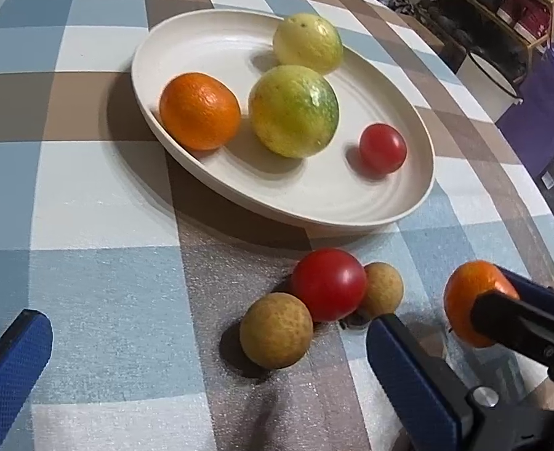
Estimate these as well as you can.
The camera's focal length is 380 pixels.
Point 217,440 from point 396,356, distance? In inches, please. 2.9 inches
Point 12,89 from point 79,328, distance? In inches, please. 6.0 inches
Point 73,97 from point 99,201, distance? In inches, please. 3.1 inches
